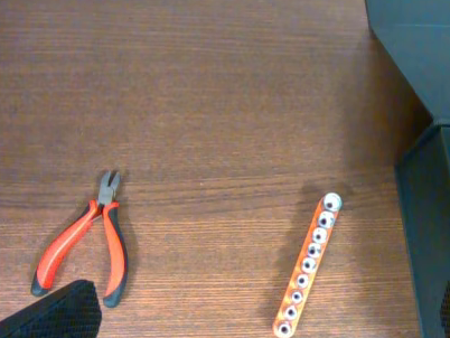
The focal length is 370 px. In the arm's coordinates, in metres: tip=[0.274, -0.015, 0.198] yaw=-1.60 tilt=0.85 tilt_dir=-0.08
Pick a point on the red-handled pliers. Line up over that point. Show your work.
Red-handled pliers: at (104, 207)
Where the gripper would land: (256, 311)
Gap right in the picture ≈ -0.125 m
Gap up in the picture ≈ 0.078 m
Picture right, in the arm's axes = (cos(yaw), sin(yaw)) = (cos(-1.60), sin(-1.60)) = (-0.029, -1.000)
Picture up, in the arm's axes = (-sin(yaw), cos(yaw)) = (1.000, -0.029)
Move = gap right · picture right + gap up · picture up = -0.125 · (-0.029, -1.000) + 0.078 · (1.000, -0.029) = (0.082, 0.123) m
New position = tip + move = (0.274, -0.015) + (0.082, 0.123) = (0.356, 0.108) m
Distance to move = √(0.082² + 0.123²) = 0.148 m
Lined up before the move (within 0.02 m)? 0.148 ≥ 0.02, so no
